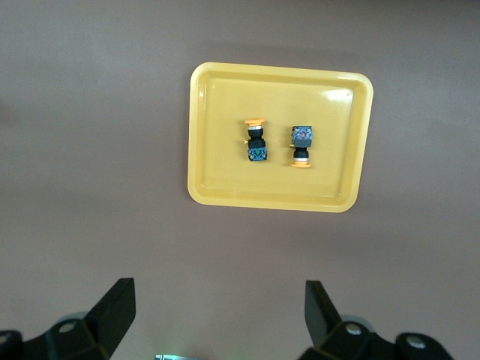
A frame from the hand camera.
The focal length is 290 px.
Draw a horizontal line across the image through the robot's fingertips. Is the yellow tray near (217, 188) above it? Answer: yes
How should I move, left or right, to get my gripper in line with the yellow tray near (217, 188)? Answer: left
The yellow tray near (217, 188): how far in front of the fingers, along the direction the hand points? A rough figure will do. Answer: 43 cm
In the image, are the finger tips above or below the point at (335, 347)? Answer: above
